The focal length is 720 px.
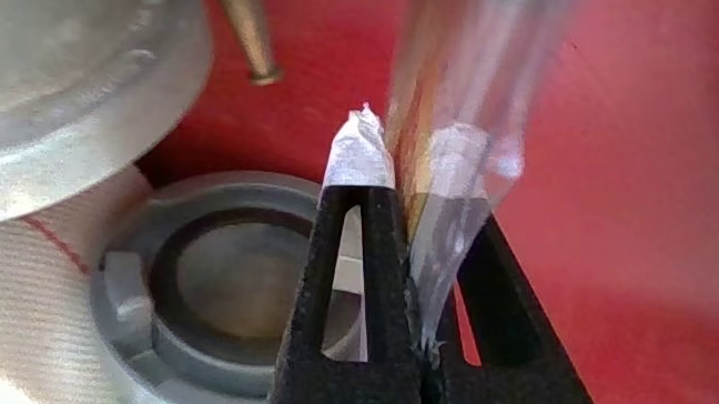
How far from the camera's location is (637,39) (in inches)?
8.25

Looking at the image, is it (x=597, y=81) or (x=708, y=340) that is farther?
(x=708, y=340)

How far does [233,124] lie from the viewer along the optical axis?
10.97 inches

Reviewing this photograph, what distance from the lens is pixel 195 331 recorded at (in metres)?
0.224

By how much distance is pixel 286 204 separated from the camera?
0.260 meters

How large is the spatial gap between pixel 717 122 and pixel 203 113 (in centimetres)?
17.8

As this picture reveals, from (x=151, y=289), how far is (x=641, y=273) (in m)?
0.177

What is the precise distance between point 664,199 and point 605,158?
0.086 feet

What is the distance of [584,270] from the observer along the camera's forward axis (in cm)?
28.0

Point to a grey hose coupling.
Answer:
(199, 290)

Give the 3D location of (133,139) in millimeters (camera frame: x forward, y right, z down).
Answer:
(152, -48, -13)

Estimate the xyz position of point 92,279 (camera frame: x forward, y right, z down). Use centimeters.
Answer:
(23.4, -8.7, 2.5)

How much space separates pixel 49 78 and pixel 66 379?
0.369 ft

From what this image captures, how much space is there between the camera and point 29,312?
212 mm

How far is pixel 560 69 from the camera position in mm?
223

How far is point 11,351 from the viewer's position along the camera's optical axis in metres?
0.204

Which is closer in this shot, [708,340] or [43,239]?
[43,239]
